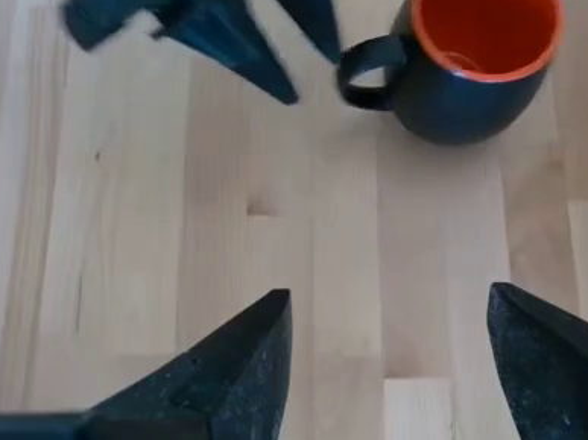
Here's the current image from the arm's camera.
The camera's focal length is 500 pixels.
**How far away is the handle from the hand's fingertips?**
21.8 centimeters

